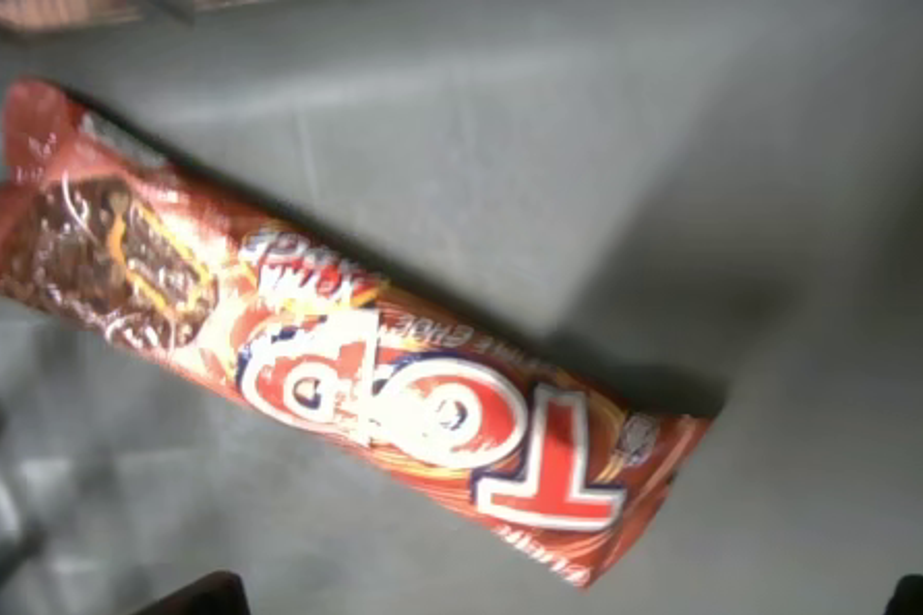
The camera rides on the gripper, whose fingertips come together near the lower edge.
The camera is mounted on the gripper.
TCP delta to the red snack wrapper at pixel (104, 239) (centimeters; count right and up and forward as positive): -10.3, +3.3, +7.9
